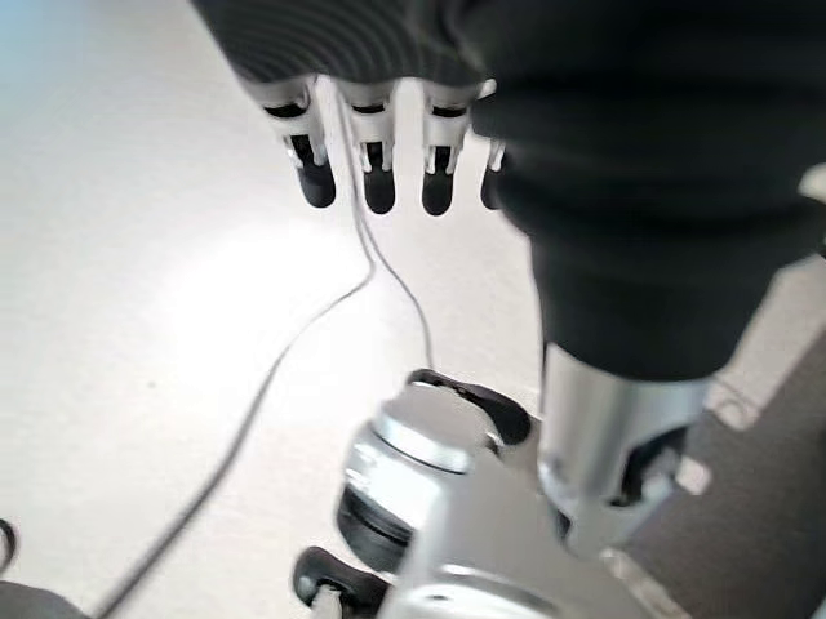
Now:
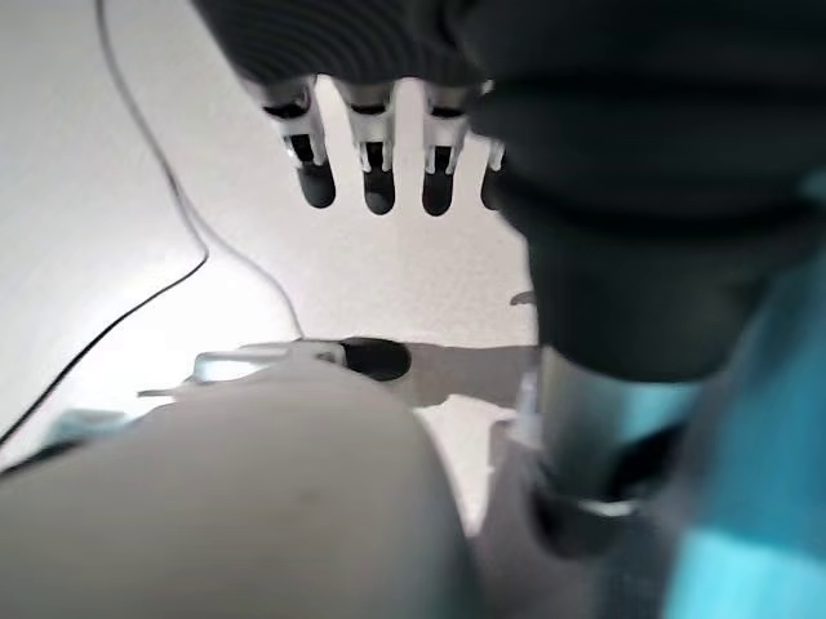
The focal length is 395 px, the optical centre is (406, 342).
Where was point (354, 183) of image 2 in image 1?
hidden
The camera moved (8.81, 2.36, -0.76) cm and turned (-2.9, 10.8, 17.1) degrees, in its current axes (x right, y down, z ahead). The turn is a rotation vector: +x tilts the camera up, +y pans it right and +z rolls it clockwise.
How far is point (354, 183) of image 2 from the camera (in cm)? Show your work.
Same point in image 1: hidden, so can't triangulate
Depth ≈ 65.1 cm
